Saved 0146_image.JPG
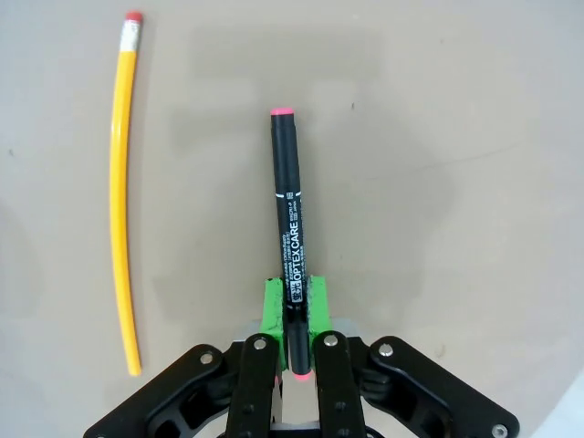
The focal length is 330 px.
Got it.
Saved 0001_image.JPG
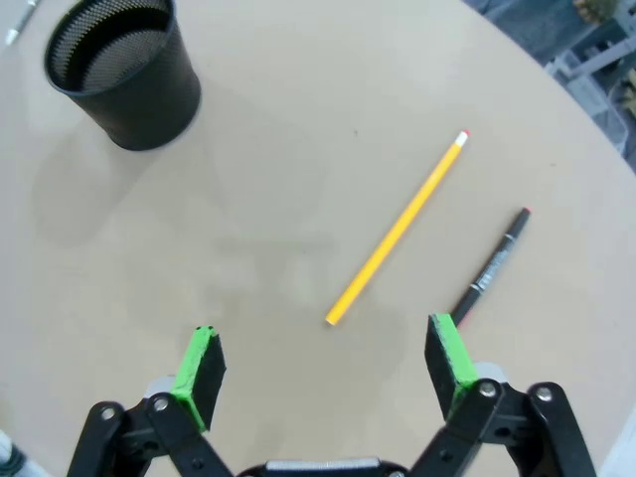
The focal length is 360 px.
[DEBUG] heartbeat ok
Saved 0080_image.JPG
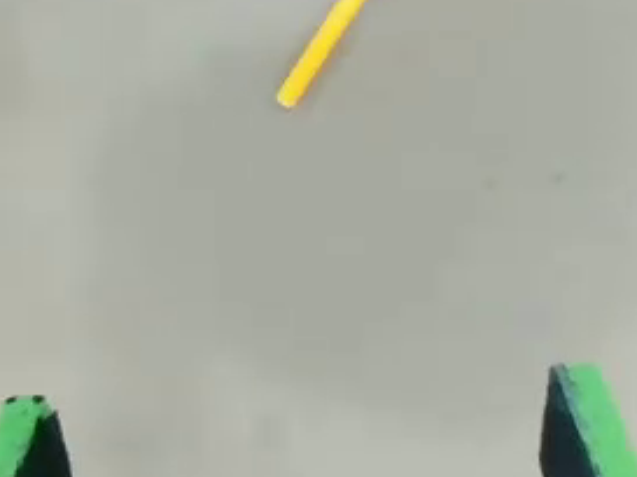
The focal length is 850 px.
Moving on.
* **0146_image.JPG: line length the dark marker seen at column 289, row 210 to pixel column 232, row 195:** 2.6 centimeters.
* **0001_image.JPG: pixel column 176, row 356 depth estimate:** 22.9 centimeters.
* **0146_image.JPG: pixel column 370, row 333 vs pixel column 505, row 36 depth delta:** 5.4 centimeters.
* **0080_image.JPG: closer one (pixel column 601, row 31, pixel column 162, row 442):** Pixel column 601, row 31.
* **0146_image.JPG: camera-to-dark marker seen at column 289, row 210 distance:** 12.9 centimeters.
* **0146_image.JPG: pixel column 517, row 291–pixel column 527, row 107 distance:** 11.2 centimeters.
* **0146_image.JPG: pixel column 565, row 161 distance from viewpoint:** 14.2 centimeters.
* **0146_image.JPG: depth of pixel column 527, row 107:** 13.0 centimeters.
